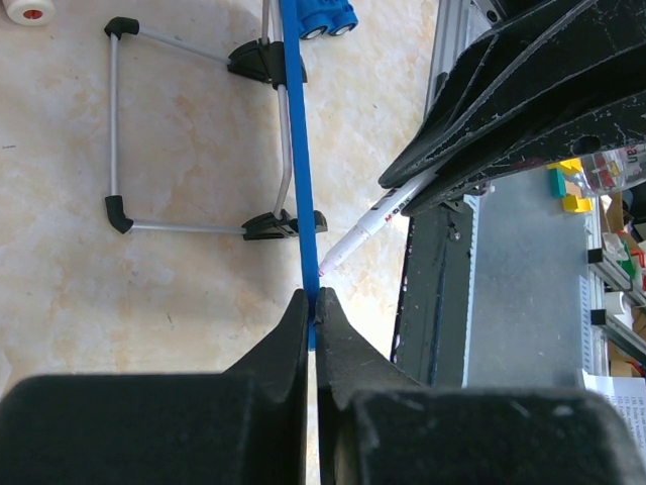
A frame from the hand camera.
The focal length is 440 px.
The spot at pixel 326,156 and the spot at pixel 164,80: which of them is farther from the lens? the spot at pixel 326,156
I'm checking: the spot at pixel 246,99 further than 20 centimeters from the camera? yes
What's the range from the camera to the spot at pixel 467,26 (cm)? around 70.6 centimeters
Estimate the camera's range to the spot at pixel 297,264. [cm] around 38.6 centimeters
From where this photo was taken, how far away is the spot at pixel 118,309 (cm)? around 28.1 centimeters
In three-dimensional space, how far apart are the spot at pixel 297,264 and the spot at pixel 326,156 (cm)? around 12.0 centimeters
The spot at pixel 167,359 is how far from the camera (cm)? around 29.5 centimeters
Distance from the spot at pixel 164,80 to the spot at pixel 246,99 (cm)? around 7.5 centimeters
